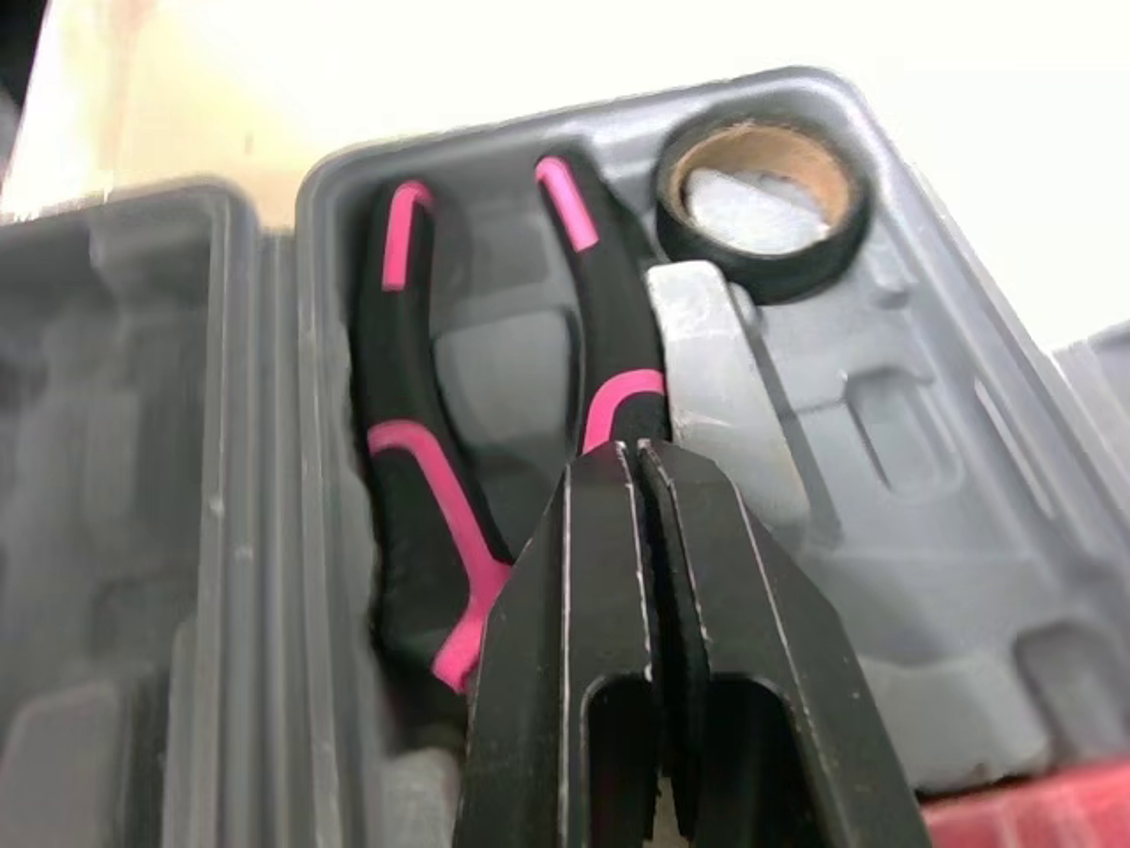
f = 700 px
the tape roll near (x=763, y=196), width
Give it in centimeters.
Around 4.1 cm

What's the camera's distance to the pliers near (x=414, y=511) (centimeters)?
Around 10.6 cm

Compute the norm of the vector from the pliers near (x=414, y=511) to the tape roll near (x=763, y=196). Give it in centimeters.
Around 8.9 cm

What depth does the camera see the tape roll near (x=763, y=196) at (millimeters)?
Around 135 mm

